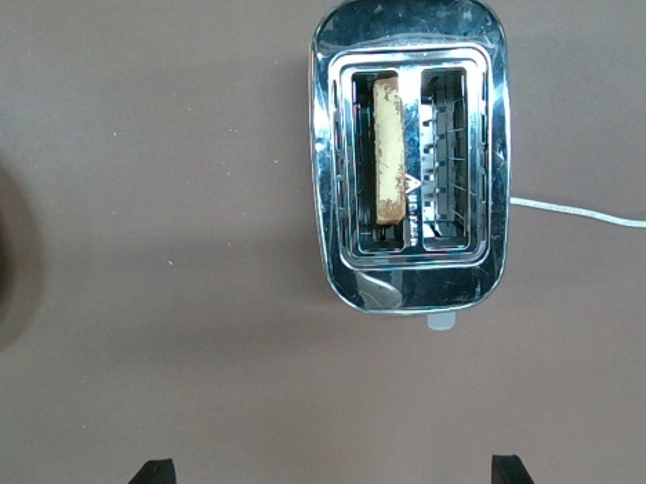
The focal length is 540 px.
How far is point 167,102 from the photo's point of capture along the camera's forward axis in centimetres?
60.9

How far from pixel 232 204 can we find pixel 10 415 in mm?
401

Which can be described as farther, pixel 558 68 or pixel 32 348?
pixel 32 348

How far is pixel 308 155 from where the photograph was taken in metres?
0.601

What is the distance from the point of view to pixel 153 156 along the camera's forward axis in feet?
2.036

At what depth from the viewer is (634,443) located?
615 millimetres

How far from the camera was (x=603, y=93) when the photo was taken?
1.817ft

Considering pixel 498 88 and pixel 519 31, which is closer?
pixel 498 88

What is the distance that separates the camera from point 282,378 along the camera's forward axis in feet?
2.130

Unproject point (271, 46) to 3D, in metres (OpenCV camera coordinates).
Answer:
(-0.054, -0.208, 0.586)

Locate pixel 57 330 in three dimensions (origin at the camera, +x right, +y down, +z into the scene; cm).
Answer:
(-32.1, 10.8, 67.0)

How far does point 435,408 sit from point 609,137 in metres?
0.371

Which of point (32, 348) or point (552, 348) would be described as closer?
point (552, 348)

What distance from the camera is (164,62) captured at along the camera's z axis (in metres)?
0.602

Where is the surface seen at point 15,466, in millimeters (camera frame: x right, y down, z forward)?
(-397, 292, 708)

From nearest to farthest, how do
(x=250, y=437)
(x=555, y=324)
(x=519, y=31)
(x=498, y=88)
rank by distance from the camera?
(x=498, y=88) < (x=519, y=31) < (x=555, y=324) < (x=250, y=437)

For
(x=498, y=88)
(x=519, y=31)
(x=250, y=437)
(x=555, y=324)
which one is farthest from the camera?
(x=250, y=437)

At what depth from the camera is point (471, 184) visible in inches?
16.68

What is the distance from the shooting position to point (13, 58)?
61.9cm

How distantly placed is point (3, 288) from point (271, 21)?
44.5 cm

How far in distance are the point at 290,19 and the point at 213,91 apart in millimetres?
113

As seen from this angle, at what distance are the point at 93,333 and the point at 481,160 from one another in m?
0.505

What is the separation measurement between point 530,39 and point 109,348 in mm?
598
